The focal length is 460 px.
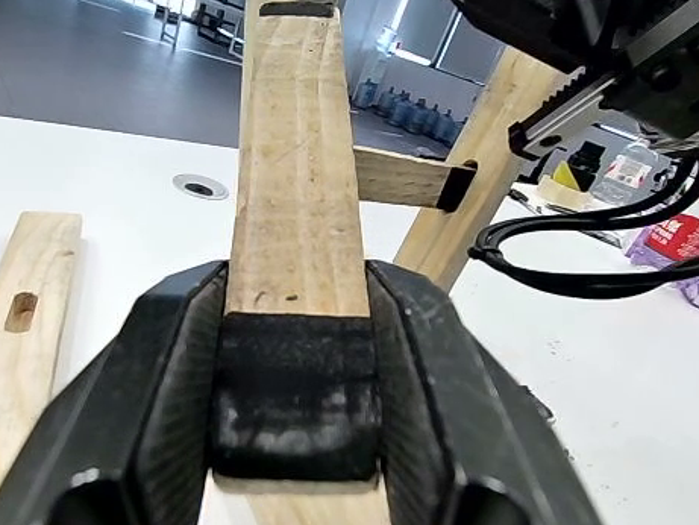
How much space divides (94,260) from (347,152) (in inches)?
10.09

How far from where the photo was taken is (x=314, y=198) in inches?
4.18

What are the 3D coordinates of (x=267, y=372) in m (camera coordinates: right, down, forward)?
(-0.014, 0.018, 0.076)

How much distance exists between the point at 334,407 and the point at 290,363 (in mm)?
11

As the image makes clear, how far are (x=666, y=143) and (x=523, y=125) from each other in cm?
4.5

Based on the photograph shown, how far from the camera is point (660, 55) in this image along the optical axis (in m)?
0.130

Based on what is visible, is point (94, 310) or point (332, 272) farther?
point (94, 310)

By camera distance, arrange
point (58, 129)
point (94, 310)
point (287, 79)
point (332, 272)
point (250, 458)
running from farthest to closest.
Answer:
1. point (58, 129)
2. point (94, 310)
3. point (287, 79)
4. point (332, 272)
5. point (250, 458)

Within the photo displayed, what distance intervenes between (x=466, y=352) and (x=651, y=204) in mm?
183

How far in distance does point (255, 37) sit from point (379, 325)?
101mm

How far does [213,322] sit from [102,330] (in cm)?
21.3

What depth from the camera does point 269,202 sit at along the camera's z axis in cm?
10.3

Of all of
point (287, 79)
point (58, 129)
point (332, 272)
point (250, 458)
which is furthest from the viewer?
point (58, 129)

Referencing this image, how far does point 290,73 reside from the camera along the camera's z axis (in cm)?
12.7

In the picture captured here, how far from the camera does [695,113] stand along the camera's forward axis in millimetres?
144

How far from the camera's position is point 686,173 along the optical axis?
0.194m

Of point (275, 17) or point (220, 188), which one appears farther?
point (220, 188)

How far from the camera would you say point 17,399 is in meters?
0.172

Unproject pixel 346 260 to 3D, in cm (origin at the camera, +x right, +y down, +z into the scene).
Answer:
(-0.1, -0.1, 9.6)

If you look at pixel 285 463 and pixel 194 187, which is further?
pixel 194 187

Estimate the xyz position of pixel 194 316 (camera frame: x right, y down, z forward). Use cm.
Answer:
(-2.5, 0.9, 7.2)

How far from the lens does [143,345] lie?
0.205 ft

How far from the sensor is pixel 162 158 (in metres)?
0.494
